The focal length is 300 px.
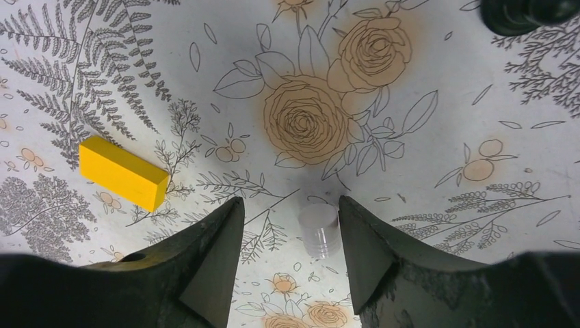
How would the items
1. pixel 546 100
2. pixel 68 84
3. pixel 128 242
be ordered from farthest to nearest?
pixel 128 242 > pixel 68 84 > pixel 546 100

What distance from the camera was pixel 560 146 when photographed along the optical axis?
11.3cm

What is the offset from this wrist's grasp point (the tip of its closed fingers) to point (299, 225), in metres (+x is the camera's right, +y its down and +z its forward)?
(0.004, 0.013, 0.010)

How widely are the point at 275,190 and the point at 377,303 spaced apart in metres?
0.087

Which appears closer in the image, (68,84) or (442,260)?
(442,260)

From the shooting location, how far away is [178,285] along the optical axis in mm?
67

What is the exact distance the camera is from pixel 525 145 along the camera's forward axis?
116 mm

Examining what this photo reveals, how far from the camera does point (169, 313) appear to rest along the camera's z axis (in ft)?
0.207

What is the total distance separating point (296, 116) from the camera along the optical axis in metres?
0.135

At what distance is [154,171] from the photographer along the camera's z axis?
16.9 cm

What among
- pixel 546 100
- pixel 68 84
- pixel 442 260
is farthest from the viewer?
pixel 68 84

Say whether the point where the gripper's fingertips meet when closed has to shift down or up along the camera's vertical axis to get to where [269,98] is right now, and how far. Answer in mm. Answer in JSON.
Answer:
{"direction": "up", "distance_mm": 50}

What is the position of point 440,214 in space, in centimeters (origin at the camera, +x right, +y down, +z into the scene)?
(7.1, 2.3, 14.1)

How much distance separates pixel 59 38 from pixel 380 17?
0.505 ft

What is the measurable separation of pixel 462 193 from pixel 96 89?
7.49 inches

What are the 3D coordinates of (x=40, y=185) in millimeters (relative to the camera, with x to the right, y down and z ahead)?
(-185, 13, 213)

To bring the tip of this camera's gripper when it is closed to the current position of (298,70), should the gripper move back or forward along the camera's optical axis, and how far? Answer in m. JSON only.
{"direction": "back", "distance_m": 0.026}

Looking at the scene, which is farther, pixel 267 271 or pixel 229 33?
pixel 267 271

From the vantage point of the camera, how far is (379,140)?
0.130 meters

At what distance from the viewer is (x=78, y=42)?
144mm

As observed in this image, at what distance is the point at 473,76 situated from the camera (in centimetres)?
10.8

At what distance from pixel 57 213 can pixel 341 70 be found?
0.787ft

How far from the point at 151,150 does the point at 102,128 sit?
0.032m

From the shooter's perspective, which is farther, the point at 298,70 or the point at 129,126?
the point at 129,126

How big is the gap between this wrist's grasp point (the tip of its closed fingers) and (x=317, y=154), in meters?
0.029

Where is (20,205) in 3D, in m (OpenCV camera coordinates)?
(-0.217, 0.030, 0.234)

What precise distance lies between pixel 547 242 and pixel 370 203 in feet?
0.264
